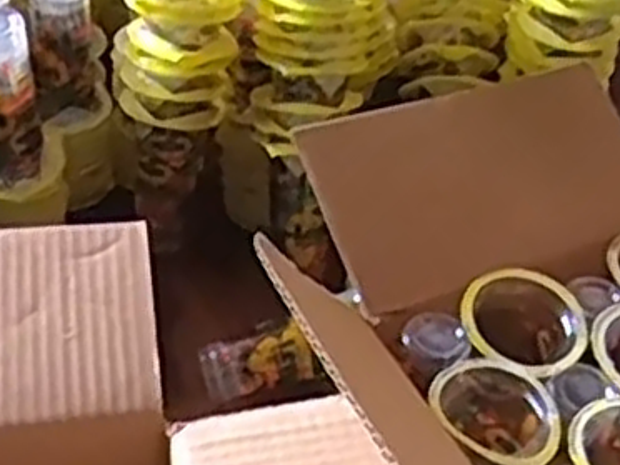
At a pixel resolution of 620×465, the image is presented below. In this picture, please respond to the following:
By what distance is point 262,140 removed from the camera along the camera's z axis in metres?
0.727

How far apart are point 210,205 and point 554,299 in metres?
0.309

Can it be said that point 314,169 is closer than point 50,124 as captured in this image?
Yes

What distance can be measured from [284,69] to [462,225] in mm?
160

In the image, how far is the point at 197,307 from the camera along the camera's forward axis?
77.6 centimetres

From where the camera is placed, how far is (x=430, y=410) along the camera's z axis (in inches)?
21.87

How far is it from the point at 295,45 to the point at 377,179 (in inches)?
4.61

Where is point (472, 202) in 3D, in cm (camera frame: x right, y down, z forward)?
(10.0, -1.9, 66.0)

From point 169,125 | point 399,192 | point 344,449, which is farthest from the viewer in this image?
point 169,125

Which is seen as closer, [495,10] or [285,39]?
[285,39]

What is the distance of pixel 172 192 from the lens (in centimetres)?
77.4

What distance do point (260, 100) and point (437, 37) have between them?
6.03 inches

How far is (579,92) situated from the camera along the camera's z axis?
689mm

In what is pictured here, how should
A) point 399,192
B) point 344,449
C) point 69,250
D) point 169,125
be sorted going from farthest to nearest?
point 169,125 > point 399,192 > point 69,250 > point 344,449

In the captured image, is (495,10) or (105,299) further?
(495,10)

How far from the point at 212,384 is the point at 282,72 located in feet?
0.694

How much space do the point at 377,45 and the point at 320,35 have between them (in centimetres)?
11.8

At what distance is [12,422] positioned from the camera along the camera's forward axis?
0.526m

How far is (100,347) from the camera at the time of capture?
552mm

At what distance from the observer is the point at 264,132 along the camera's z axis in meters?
0.726

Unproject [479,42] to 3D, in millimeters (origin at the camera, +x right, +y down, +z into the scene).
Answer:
(127, -143, 805)

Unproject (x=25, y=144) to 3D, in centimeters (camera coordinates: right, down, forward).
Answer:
(-19.5, -6.1, 72.5)

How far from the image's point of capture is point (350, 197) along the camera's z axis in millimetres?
624
